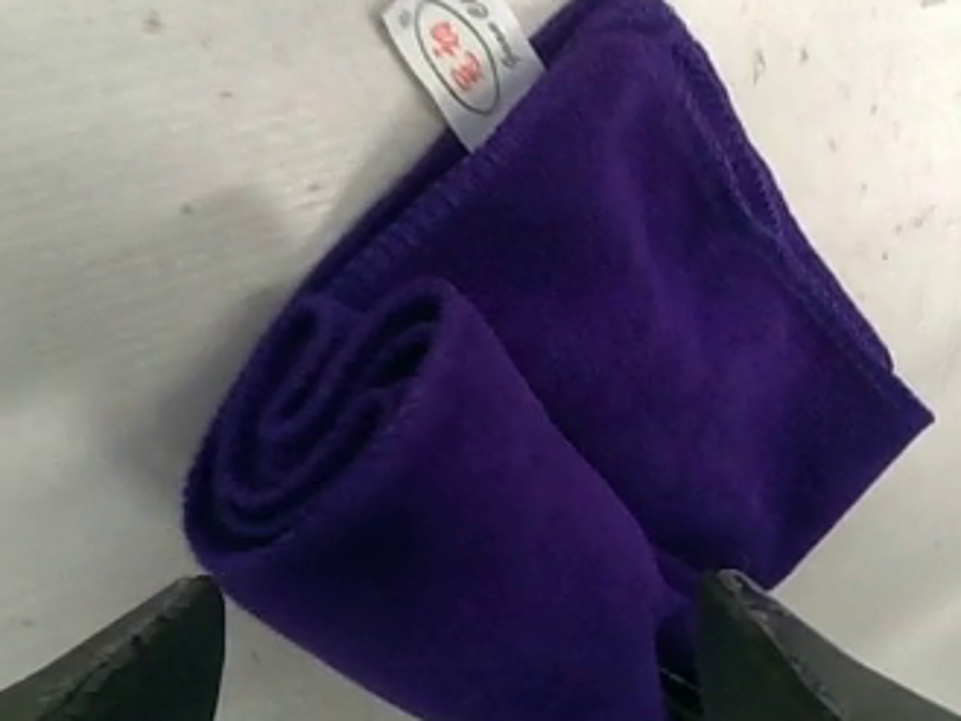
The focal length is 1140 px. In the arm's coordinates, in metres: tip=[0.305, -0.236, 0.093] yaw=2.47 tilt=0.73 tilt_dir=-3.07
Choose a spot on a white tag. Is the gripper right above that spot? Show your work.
White tag: pixel (451, 24)
Where the gripper would land: (315, 463)
Offset right in the picture ≈ 0.048 m
Offset up in the picture ≈ 0.064 m
Picture right, in the arm's axes = (cos(yaw), sin(yaw)) = (cos(2.47), sin(2.47)) = (-0.783, 0.622)
Picture up, in the arm's axes = (-sin(yaw), cos(yaw)) = (-0.622, -0.783)
Move = offset right · picture right + offset up · picture up = 0.048 · (-0.783, 0.622) + 0.064 · (-0.622, -0.783) = (-0.077, -0.020) m
New position = tip + move = (0.305, -0.236) + (-0.077, -0.020) = (0.228, -0.256) m
Length of the move = √((-0.077)² + (-0.020)²) = 0.080 m
Lined up (within 0.02 m)? 0.080 ≥ 0.02, so no
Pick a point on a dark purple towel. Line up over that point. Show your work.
Dark purple towel: pixel (573, 380)
Where the gripper would land: (315, 463)
Offset right in the picture ≈ 0.066 m
Offset up in the picture ≈ -0.005 m, ignoring height (the point only appears above the landing spot because of the viewpoint)
Picture right, in the arm's axes = (cos(yaw), sin(yaw)) = (cos(2.47), sin(2.47)) = (-0.783, 0.622)
Picture up, in the arm's axes = (-sin(yaw), cos(yaw)) = (-0.622, -0.783)
Move = offset right · picture right + offset up · picture up = 0.066 · (-0.783, 0.622) + (-0.005) · (-0.622, -0.783) = (-0.049, 0.045) m
New position = tip + move = (0.305, -0.236) + (-0.049, 0.045) = (0.256, -0.191) m
Length of the move = √((-0.049)² + 0.045²) = 0.067 m
Already lined up (within 0.02 m)? 0.067 ≥ 0.02, so no
